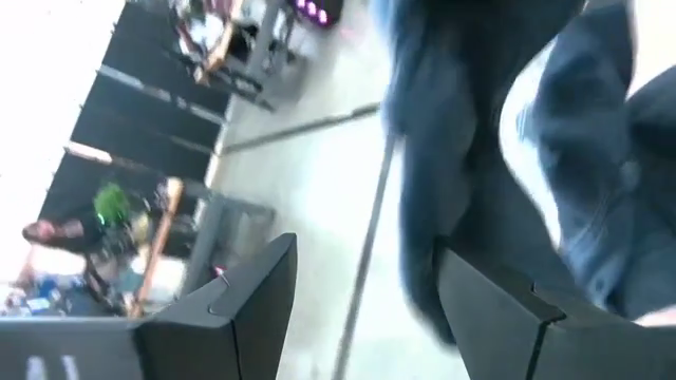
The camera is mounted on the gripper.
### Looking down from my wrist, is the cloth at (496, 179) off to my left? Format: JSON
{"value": false}

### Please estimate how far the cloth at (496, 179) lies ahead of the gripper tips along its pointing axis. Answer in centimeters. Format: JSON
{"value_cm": 1.9}

